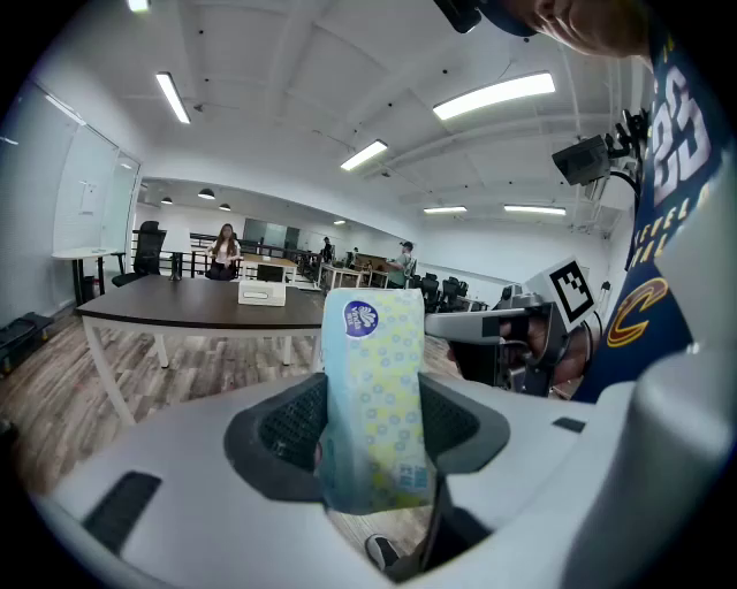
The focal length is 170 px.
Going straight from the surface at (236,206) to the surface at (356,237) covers 4.68 metres.
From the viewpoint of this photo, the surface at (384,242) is 6.21 metres away.
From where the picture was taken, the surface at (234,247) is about 2.32 metres away.
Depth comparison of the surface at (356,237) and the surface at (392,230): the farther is the surface at (356,237).
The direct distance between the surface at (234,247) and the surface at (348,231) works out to 4.80 metres.
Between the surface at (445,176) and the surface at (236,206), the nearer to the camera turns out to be the surface at (445,176).
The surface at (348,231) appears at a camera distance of 6.63 metres.
